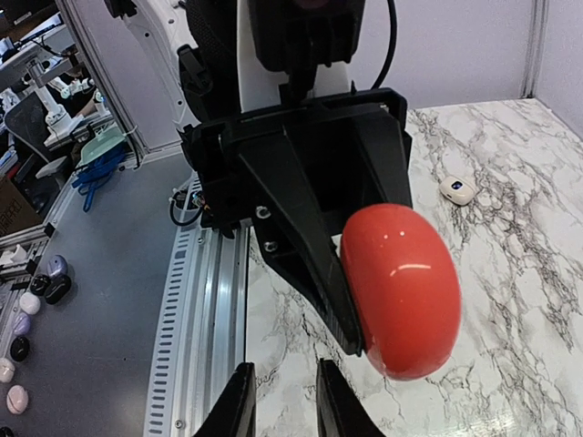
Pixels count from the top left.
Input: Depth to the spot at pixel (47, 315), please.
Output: 0.440 m
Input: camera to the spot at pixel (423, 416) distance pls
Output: 0.249 m
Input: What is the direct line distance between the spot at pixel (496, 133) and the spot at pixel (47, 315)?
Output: 0.918 m
